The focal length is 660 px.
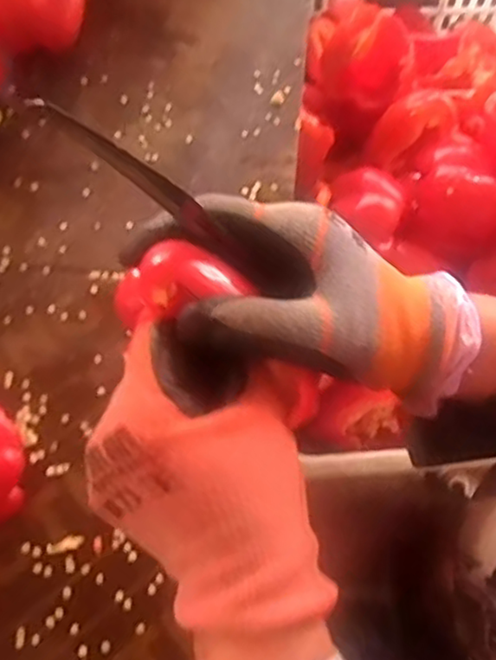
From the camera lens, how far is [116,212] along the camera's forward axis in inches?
18.51

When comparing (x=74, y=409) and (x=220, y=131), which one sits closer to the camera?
(x=74, y=409)

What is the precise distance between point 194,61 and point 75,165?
127 millimetres

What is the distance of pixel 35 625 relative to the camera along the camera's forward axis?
375 mm

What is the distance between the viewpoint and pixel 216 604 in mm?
250

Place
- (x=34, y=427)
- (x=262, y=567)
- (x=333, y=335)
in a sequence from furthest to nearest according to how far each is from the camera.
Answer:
(x=34, y=427)
(x=333, y=335)
(x=262, y=567)

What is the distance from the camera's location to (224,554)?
0.250 metres

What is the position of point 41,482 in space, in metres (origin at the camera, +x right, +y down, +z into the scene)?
(-0.121, 0.090, 0.406)

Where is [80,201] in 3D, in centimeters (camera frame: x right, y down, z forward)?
(-11.6, -9.0, 47.4)

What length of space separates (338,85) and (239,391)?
42.1cm

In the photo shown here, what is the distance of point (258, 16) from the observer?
1.780 ft

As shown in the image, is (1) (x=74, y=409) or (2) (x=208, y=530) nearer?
(2) (x=208, y=530)

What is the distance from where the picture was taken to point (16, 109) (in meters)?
0.514

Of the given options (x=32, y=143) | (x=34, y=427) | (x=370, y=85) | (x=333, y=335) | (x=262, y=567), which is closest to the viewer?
(x=262, y=567)

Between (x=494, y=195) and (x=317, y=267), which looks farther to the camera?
(x=494, y=195)

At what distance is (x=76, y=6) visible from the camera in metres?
0.495

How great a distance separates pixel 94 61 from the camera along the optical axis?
525mm

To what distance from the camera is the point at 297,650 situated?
0.809ft

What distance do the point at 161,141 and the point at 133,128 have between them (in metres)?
0.023

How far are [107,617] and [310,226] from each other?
0.245 metres

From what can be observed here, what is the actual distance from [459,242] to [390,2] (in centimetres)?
36.4

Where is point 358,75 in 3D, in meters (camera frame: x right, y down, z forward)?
(0.101, -0.231, 0.591)

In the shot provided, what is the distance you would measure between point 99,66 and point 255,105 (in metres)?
0.127
